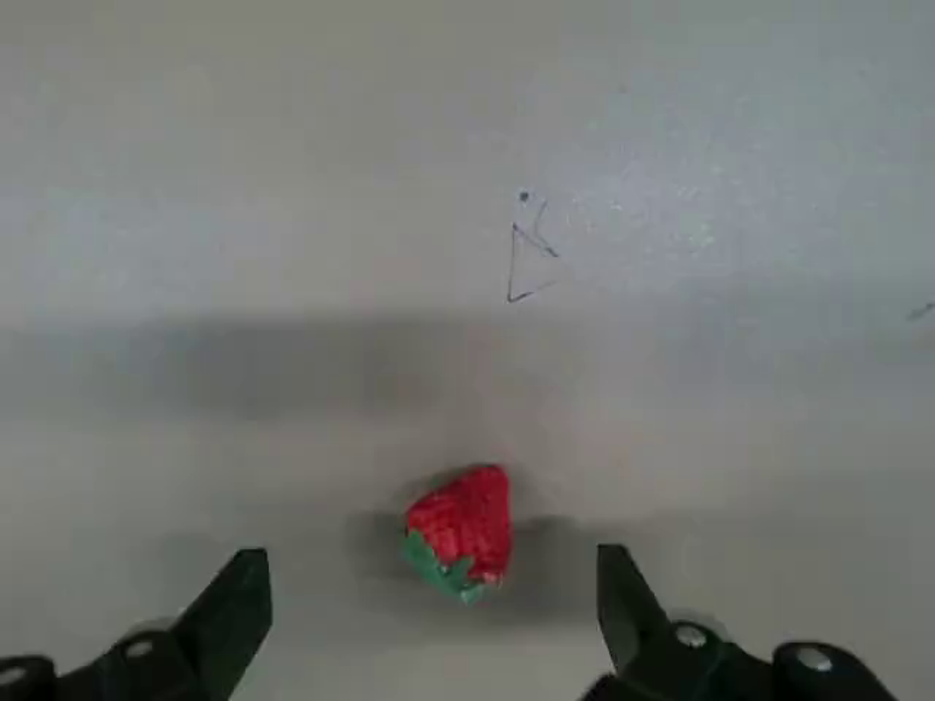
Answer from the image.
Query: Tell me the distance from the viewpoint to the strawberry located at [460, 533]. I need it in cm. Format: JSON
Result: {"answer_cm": 15.2}
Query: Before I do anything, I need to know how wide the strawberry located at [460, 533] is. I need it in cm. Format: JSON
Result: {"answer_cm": 3.0}
